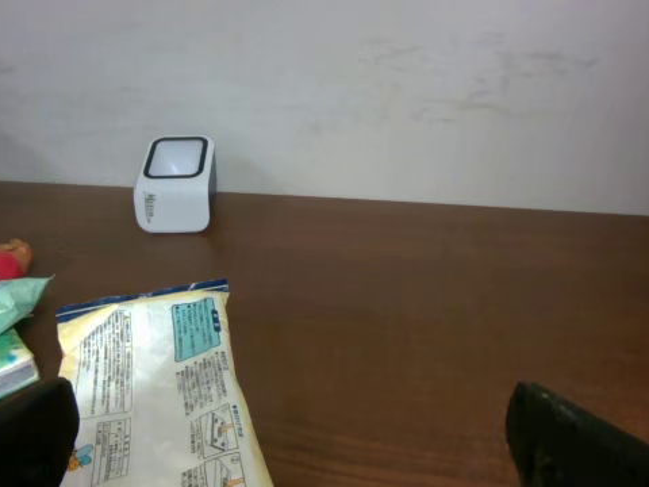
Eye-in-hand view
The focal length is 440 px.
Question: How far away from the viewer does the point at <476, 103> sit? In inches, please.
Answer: The depth is 21.9 inches.

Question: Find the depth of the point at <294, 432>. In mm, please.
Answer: It's 289 millimeters away.

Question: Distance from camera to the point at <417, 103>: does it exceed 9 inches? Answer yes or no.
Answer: Yes

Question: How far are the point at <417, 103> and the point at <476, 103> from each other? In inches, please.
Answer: Looks like 2.8 inches.

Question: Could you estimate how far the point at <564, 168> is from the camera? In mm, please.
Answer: About 583 millimeters.

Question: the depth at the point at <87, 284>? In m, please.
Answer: Close to 0.431 meters.

